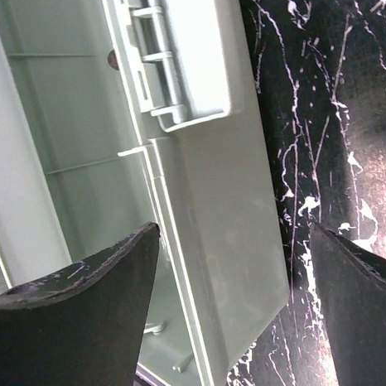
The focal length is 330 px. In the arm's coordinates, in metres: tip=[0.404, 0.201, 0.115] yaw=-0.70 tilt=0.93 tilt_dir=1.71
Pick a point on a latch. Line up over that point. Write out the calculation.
Latch: pixel (191, 55)
Spot straight below the gripper: (341, 187)
Gap right in the image ≈ -0.030 m
Gap up in the image ≈ 0.077 m
Image right, in the arm's axes = (cos(yaw), sin(yaw)) = (cos(-0.70), sin(-0.70)) = (0.765, -0.644)
Image up, in the arm's axes = (-sin(yaw), cos(yaw)) = (0.644, 0.765)
Move = gap right × image right + gap up × image up = -0.030 × (0.765, -0.644) + 0.077 × (0.644, 0.765) = (0.027, 0.078) m
Target = tip + move = (0.404, 0.201) + (0.027, 0.078) = (0.431, 0.279) m
Distance to move = √(0.027² + 0.078²) = 0.083 m
Lined up already (within 0.02 m)? 0.083 ≥ 0.02, so no
